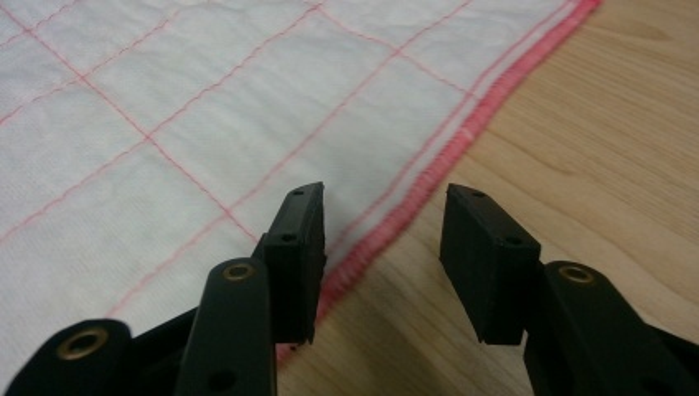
Input: farther from camera: the spot at <513, 325> or the spot at <564, 27>?
Output: the spot at <564, 27>
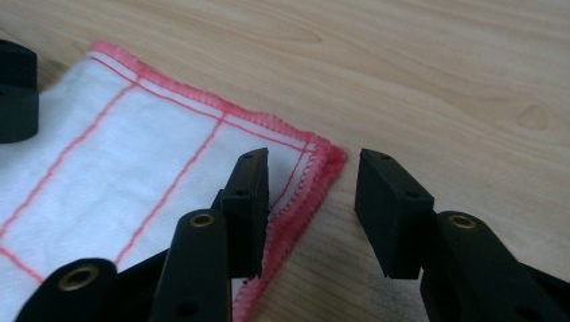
Input: farther from camera: the spot at <481, 42> or the spot at <235, 239>?
Output: the spot at <481, 42>
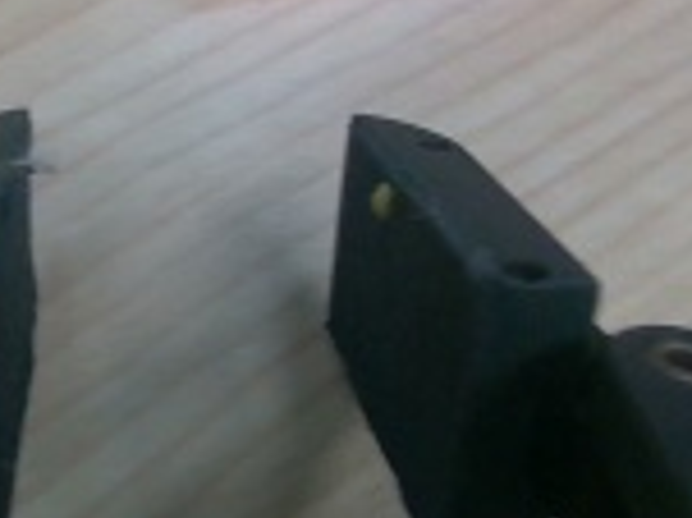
Input: farther from camera: the spot at <391, 254> or the spot at <263, 272>?
Output: the spot at <263, 272>
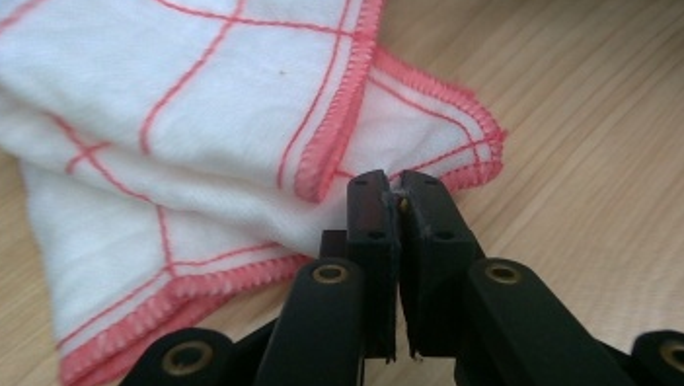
Input: farther from camera: the spot at <351, 137> or the spot at <484, 63>?
Output: the spot at <484, 63>
